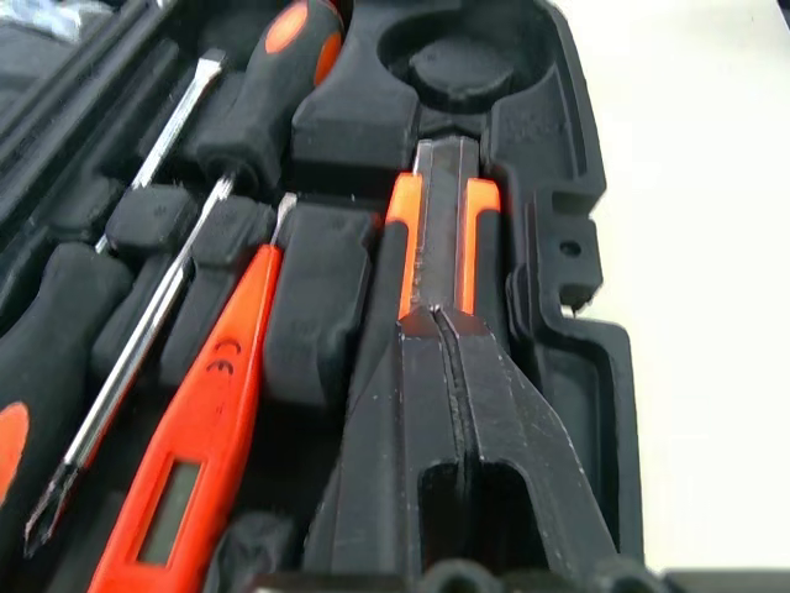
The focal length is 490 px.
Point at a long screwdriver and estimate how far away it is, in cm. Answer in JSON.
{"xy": [170, 521], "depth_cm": 8.1}
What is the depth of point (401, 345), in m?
0.079
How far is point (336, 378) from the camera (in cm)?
10.0
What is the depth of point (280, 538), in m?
0.084
